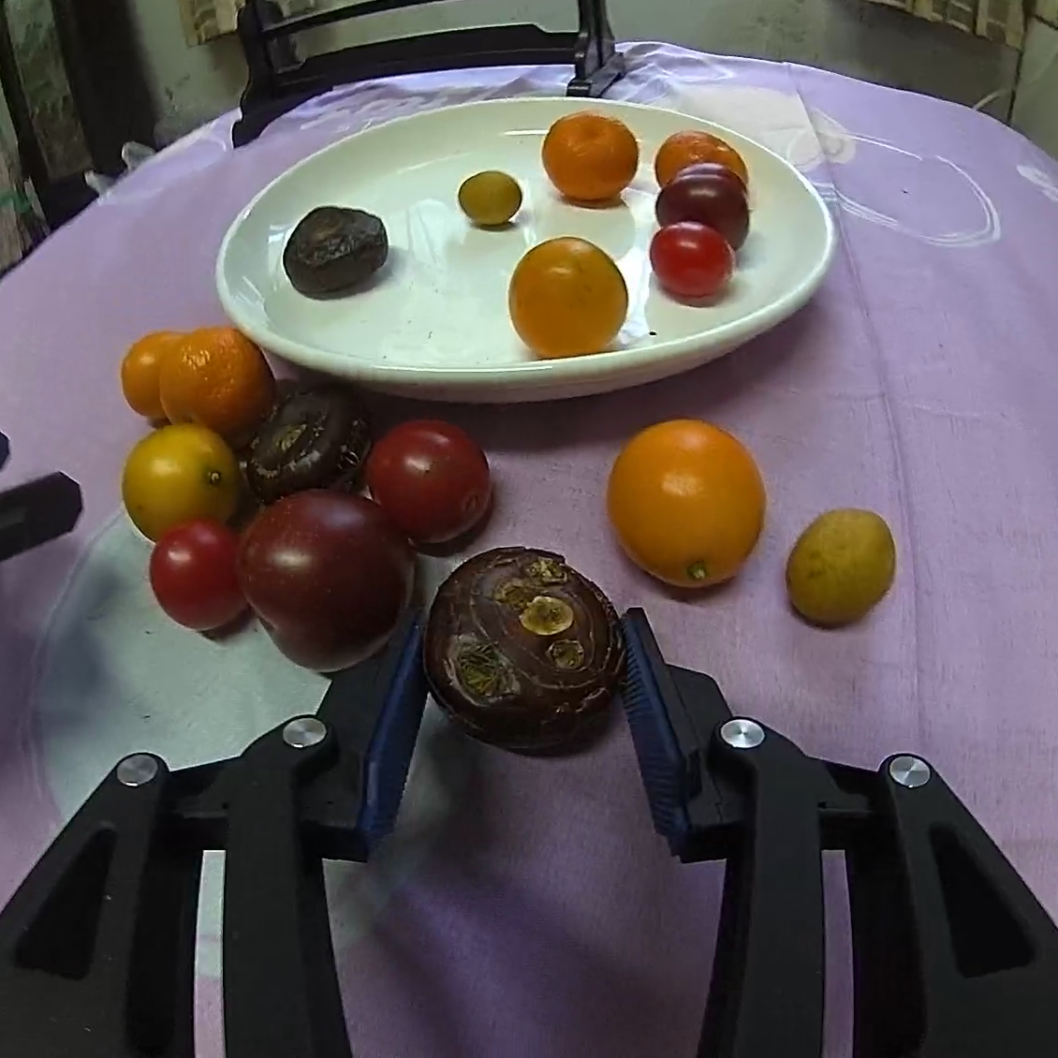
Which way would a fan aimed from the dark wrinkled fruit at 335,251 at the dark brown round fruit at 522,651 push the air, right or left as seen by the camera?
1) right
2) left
1)
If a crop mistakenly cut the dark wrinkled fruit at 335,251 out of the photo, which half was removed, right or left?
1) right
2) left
2)
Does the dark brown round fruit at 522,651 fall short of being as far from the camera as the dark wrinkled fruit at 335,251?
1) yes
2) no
1)
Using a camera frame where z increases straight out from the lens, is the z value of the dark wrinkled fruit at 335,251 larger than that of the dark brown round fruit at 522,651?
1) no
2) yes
2)
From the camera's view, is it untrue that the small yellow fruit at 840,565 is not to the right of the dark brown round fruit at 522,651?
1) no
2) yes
2)
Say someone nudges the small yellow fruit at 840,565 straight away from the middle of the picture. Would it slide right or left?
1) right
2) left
1)
